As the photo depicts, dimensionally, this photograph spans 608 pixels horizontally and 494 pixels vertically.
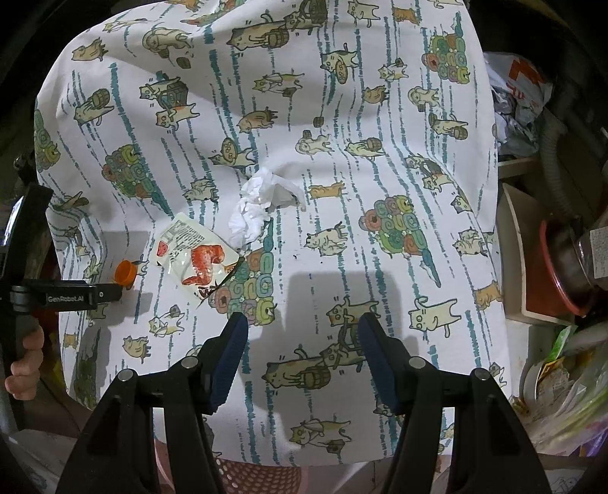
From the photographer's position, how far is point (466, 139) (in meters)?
0.221

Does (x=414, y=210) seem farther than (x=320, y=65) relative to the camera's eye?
Yes

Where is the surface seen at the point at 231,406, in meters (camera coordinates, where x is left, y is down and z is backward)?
(0.059, 0.122, -0.155)

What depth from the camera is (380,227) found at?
8.84 inches

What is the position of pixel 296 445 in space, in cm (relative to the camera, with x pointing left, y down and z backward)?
(0.6, 14.6, -13.6)

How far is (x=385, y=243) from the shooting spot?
216mm

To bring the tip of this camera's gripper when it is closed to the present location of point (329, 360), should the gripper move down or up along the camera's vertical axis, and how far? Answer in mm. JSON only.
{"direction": "down", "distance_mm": 45}

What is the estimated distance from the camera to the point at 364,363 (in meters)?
0.164

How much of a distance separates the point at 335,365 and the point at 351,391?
0.025m

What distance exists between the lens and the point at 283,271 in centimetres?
21.2

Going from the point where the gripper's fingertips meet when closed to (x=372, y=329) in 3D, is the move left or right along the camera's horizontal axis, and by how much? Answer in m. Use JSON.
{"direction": "right", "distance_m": 0.029}

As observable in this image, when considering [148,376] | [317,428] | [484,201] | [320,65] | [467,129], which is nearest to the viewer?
[148,376]

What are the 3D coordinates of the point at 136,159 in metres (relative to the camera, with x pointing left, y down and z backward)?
(0.170, -0.098, -0.177)

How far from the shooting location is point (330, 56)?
16.2 centimetres

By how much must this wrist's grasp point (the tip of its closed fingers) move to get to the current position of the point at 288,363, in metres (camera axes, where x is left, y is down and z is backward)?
(0.013, 0.048, -0.041)

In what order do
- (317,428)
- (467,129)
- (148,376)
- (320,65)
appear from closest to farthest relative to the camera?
(148,376), (317,428), (320,65), (467,129)

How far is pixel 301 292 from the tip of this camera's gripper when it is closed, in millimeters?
72

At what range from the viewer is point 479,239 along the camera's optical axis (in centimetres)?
20.0

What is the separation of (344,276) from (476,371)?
14.8 centimetres

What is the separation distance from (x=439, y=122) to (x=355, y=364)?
0.988 ft

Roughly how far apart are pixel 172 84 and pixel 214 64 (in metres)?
0.050

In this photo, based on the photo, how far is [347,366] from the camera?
0.542ft

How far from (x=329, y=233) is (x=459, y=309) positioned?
0.146 meters

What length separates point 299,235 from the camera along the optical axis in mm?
230

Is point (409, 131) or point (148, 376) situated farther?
point (409, 131)

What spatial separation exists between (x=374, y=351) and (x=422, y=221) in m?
0.181
